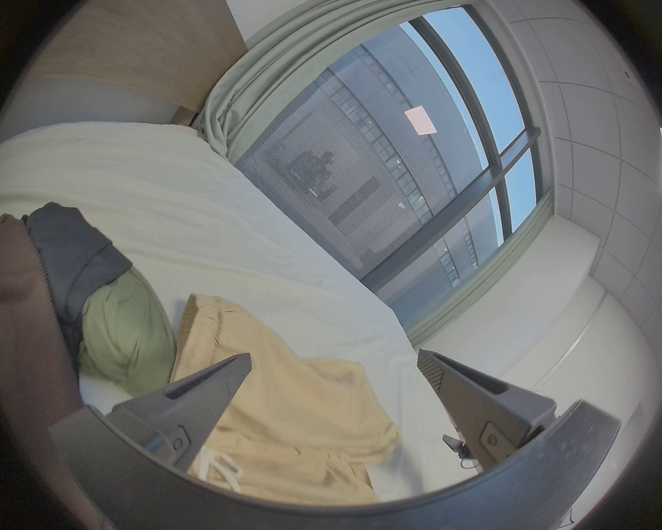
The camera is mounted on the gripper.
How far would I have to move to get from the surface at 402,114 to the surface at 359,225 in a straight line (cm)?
Looks like 81.0 centimeters.

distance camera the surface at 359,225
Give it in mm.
I'd say 1247 millimeters.

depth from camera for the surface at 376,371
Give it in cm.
I'd say 51.3 centimeters.

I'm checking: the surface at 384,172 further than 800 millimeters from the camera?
yes

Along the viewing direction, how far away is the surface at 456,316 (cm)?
It's roughly 167.6 centimeters from the lens.

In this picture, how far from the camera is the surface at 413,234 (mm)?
1365 millimeters, roughly.

